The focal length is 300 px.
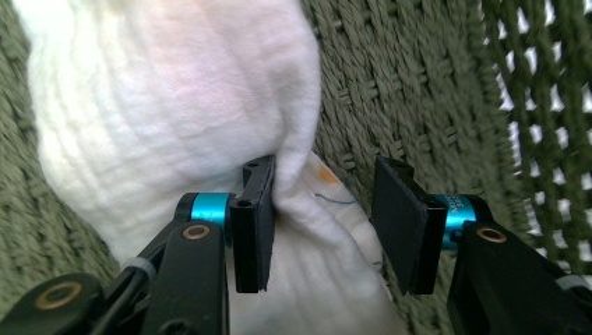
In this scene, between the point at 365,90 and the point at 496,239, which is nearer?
the point at 496,239

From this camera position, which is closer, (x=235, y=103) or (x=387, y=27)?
(x=235, y=103)

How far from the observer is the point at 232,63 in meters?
0.08

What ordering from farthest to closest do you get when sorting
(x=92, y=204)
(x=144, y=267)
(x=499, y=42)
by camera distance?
(x=499, y=42)
(x=92, y=204)
(x=144, y=267)

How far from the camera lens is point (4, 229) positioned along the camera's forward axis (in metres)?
0.10

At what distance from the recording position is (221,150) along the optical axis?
3.38 inches

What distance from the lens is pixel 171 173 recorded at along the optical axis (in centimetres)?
8.5

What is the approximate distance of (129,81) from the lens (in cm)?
8.0

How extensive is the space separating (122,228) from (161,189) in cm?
1.7

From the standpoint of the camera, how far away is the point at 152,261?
0.07m

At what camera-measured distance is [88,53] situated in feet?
0.26

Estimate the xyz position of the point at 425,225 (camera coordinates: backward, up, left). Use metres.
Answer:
(-0.068, -0.013, -0.029)

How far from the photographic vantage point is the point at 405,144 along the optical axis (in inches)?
4.43

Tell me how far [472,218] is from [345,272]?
0.127 feet

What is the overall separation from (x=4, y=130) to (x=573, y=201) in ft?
0.62

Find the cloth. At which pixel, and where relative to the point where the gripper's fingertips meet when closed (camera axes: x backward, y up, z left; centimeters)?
(173, 105), offset (3.2, 2.4, 4.2)

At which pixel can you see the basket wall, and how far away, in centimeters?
(419, 90), 11.0 centimeters

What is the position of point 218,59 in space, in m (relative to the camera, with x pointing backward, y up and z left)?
(-0.083, 0.030, 0.021)

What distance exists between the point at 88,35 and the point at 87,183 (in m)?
0.04
